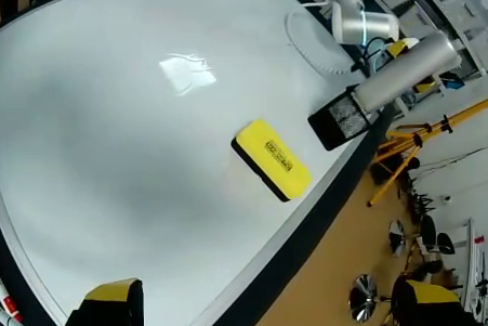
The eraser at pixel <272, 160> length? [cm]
About 11.2 cm.
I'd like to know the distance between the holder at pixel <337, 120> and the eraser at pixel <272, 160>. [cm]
About 15.5 cm.
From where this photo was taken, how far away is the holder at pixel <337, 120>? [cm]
About 35.9 cm.
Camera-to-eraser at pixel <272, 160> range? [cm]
About 28.0 cm.
